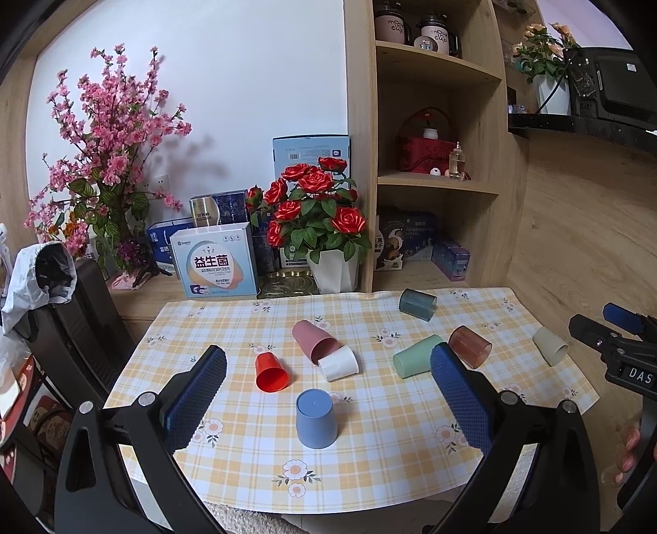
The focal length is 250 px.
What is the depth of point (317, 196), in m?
0.582
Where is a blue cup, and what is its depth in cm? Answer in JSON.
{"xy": [315, 414], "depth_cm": 32.0}
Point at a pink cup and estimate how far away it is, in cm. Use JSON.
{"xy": [315, 341], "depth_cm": 50.9}
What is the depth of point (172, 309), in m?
0.715
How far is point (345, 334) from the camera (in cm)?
62.3
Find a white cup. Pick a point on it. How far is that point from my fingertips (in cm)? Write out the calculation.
Where the fingertips would meet: pixel (326, 338), depth ≈ 13.1 cm
White cup: pixel (341, 364), depth ≈ 47.6 cm
Forward = object depth - fingertip depth = 47.6 - 13.1 = 34.5 cm
Right of the fingertips ≈ 2.8 cm
Down from the fingertips ≈ 14.5 cm
Straight-line distance = √(forward² + right² + down²) = √(34.5² + 2.8² + 14.5²) = 37.5 cm
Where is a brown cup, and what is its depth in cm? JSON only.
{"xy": [471, 347], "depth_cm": 48.1}
